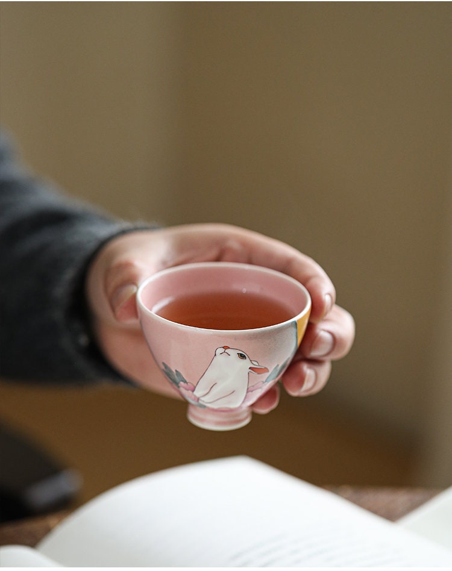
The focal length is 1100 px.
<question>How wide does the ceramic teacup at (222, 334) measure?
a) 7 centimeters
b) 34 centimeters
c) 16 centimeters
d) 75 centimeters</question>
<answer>a</answer>
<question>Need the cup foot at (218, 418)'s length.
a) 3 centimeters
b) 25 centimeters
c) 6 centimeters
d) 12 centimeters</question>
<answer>a</answer>
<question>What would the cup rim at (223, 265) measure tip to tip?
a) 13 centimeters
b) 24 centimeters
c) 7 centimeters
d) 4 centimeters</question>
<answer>c</answer>
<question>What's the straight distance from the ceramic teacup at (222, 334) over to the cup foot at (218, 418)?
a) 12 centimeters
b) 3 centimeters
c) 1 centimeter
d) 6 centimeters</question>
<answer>d</answer>
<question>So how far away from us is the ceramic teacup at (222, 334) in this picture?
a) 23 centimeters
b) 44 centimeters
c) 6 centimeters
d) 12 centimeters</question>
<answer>b</answer>
